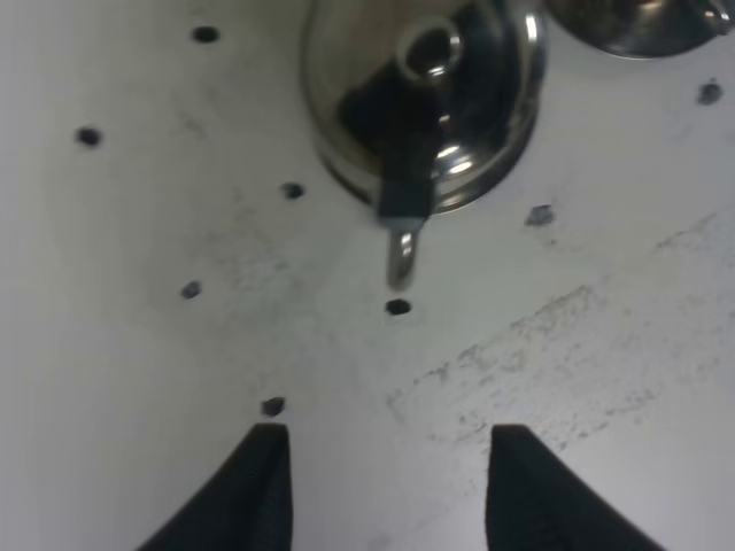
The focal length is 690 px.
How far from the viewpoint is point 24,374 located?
0.306 metres

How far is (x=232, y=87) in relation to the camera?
0.971 feet

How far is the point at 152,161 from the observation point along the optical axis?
0.983 feet

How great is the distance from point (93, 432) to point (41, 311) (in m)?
0.057

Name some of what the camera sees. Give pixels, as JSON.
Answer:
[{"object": "teapot", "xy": [422, 93]}]

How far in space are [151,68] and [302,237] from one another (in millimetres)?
96

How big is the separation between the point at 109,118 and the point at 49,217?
0.050 m

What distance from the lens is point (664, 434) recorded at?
11.37 inches

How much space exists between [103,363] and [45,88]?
12.1 centimetres

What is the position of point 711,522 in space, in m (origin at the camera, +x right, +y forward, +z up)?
(0.139, 0.289, -0.101)

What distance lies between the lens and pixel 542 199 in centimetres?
28.8

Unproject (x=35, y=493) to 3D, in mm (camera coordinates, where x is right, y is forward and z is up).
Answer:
(-148, 308, -94)

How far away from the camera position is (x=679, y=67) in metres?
0.283

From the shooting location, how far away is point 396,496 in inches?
11.72

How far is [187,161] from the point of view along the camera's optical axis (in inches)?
11.75
